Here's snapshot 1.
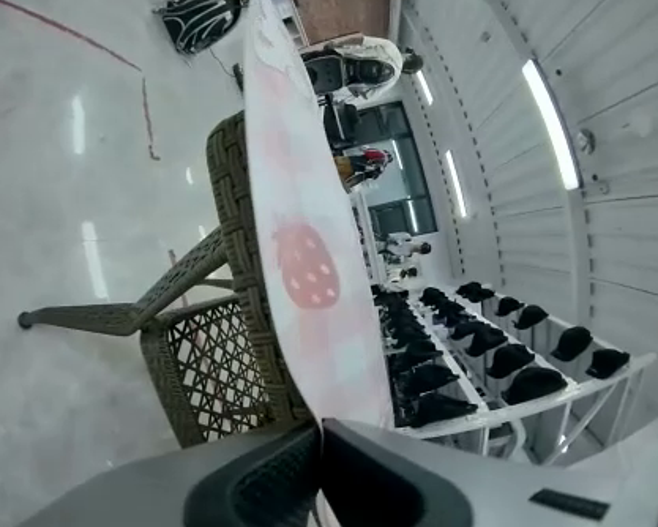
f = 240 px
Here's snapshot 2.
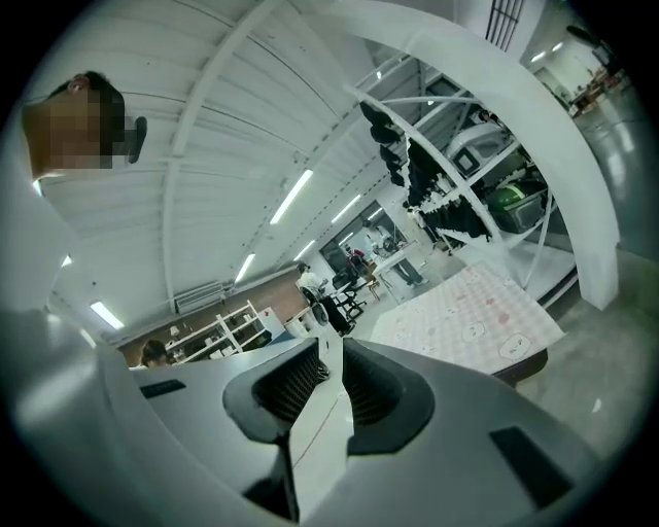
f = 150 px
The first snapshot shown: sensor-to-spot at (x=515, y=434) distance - 0.76 metres
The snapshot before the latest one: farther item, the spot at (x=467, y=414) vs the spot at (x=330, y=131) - The spot at (x=330, y=131)
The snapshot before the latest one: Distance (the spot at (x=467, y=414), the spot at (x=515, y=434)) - 0.35 metres
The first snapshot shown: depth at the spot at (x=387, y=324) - 2.03 metres
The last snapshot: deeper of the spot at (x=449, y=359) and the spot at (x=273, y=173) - The spot at (x=273, y=173)
